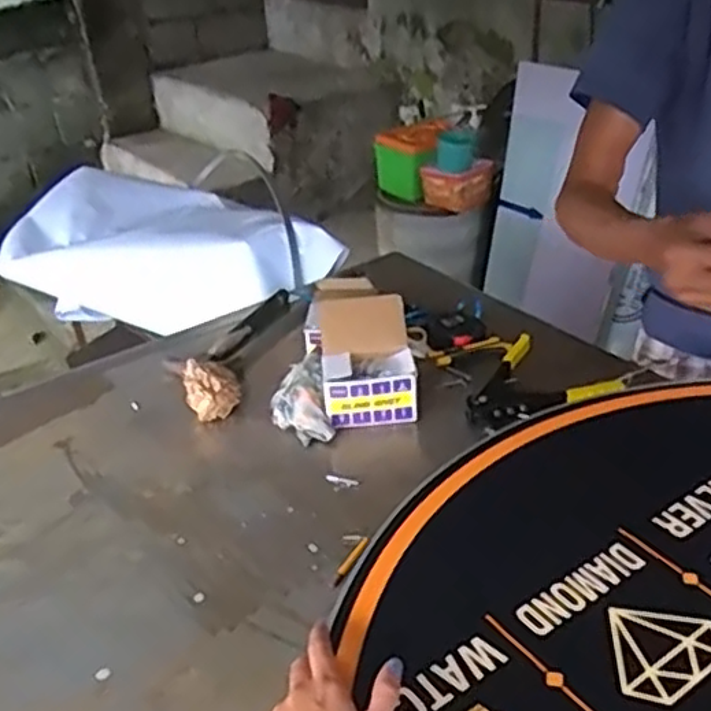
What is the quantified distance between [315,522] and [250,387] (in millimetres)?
344

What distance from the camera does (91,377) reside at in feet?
4.356

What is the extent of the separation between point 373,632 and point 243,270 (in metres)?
1.447

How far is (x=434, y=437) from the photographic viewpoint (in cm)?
116.0

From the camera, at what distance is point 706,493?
2.514ft

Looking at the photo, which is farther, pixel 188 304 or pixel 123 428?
pixel 188 304

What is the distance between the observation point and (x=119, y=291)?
197.1cm

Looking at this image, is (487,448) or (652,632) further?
(487,448)

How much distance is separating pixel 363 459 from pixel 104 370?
1.621 feet

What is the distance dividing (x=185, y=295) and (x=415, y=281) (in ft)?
2.371

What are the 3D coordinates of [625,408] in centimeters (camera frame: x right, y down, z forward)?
(29.6, 5.9, 87.2)

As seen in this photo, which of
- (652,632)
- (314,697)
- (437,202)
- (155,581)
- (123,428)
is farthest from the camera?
(437,202)

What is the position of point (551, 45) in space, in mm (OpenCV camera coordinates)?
(604, -955, 2461)

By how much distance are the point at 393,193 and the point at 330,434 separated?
183.6 cm

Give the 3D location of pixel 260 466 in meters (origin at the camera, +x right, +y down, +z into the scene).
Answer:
(-0.133, 0.156, 1.123)

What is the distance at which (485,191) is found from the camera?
2.688m

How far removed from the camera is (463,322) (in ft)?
4.366

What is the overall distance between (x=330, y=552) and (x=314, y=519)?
0.205 feet

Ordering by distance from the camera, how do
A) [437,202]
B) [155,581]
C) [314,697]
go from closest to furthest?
[314,697] → [155,581] → [437,202]

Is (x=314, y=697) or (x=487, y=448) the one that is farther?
(x=487, y=448)

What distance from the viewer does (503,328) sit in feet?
4.357

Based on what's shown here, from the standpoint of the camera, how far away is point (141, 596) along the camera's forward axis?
904mm

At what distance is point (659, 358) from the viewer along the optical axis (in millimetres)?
1227
